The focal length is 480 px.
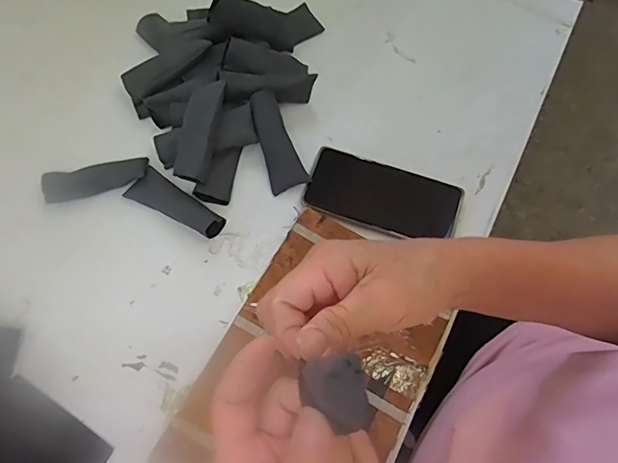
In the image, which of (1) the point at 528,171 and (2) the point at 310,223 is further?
(1) the point at 528,171

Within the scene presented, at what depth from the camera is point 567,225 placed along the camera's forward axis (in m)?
1.357

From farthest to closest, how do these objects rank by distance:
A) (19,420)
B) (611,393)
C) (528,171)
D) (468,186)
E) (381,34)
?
(528,171) → (381,34) → (468,186) → (19,420) → (611,393)

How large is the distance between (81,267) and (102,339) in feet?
0.255

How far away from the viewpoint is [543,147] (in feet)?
4.633

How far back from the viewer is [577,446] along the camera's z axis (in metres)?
0.275

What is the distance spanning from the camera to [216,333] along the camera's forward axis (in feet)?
1.501

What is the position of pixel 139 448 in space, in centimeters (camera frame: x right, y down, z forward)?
(-14.9, 19.0, 41.7)

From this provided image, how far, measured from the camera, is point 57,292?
0.463m

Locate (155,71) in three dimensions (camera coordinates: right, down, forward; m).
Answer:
(-0.171, -0.177, 0.528)

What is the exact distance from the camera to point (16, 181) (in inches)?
20.79

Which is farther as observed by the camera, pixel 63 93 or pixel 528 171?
pixel 528 171

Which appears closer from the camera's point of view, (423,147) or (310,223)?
(310,223)

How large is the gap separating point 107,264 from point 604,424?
431 mm

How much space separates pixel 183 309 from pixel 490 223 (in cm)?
32.5

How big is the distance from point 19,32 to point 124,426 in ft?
1.591

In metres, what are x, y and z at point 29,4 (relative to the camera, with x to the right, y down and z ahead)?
(-0.349, -0.284, 0.596)

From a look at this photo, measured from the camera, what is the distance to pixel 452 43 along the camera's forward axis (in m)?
0.589

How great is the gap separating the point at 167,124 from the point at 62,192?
12.9 centimetres

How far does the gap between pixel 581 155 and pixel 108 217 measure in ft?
4.578

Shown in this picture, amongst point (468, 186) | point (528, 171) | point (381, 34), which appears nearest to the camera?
point (468, 186)

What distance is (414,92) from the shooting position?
0.571 m

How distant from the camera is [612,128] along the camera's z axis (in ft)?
4.736
